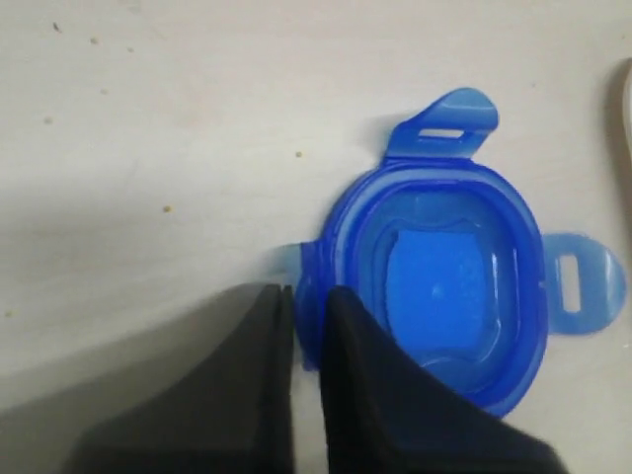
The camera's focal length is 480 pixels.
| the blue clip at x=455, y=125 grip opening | 2.9 cm. |
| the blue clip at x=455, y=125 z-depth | 14.4 cm. |
